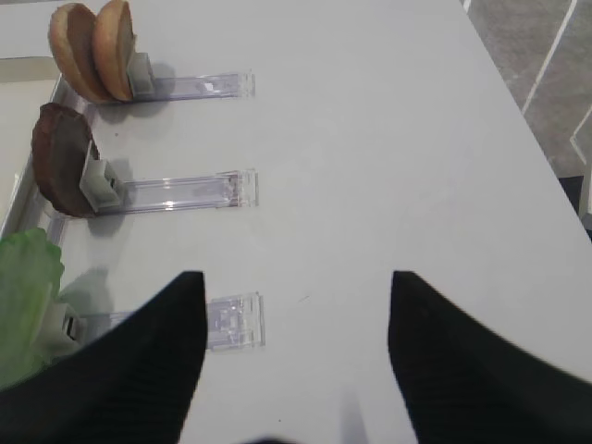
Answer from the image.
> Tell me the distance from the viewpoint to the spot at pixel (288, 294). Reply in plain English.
The photo places the spot at pixel (288, 294) at a depth of 13.7 in.
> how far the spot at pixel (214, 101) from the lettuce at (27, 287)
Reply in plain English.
Measured in 3D, the distance from the spot at pixel (214, 101) to the lettuce at (27, 287) is 10.6 in.
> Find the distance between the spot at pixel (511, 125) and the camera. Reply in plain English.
By my estimate, the spot at pixel (511, 125) is 17.6 in from the camera.
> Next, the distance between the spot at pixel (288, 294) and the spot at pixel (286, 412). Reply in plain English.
Measured in 3D, the distance from the spot at pixel (288, 294) to the spot at pixel (286, 412) is 3.3 in.
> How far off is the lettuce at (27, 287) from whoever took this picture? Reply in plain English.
Looking through the camera, the lettuce at (27, 287) is about 11.2 in away.
